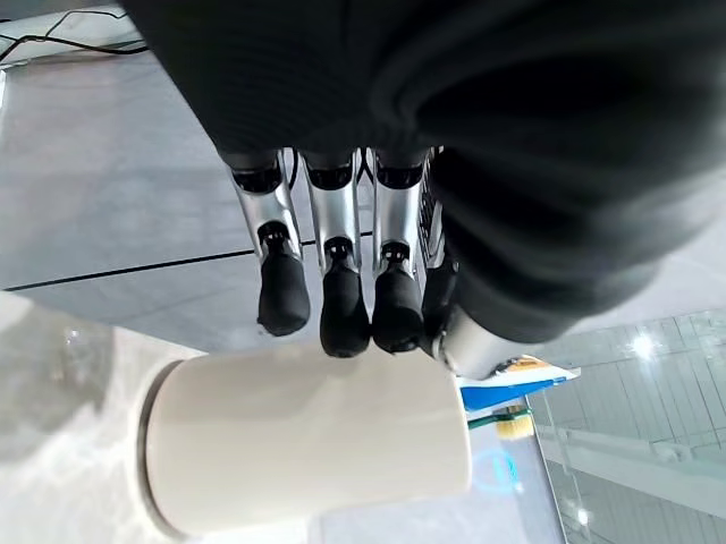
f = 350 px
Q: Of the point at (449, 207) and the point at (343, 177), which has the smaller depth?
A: The closer one is the point at (449, 207).
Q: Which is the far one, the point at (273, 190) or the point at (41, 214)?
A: The point at (41, 214) is more distant.
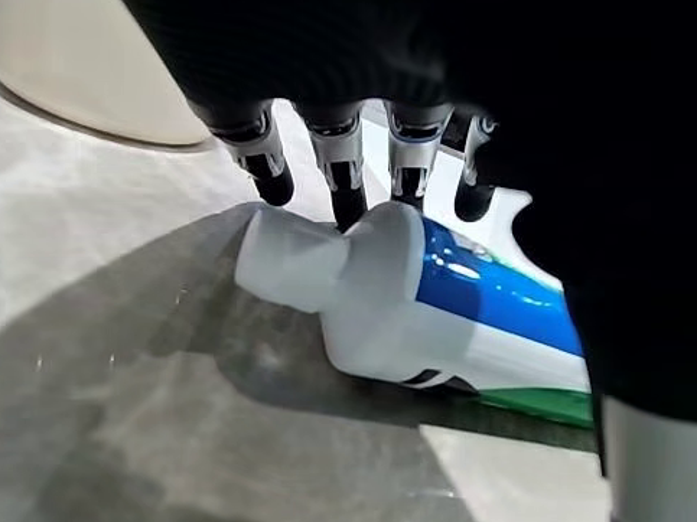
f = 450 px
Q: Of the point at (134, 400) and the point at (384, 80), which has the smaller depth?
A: The closer one is the point at (384, 80).
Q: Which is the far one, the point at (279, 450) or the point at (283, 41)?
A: The point at (279, 450) is more distant.
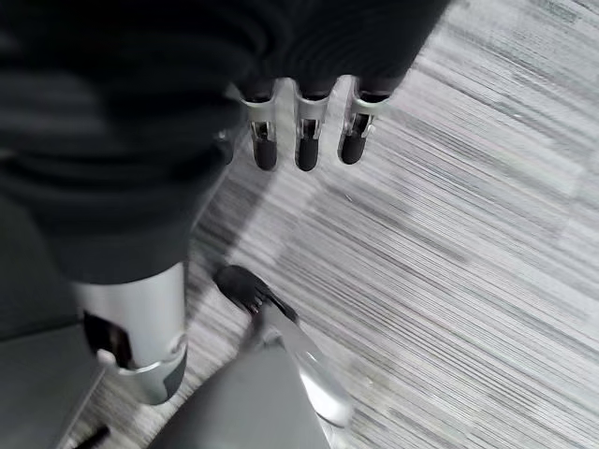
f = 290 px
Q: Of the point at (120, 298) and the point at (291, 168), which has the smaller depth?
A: The closer one is the point at (120, 298).
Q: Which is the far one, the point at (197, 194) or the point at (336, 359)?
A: The point at (336, 359) is more distant.
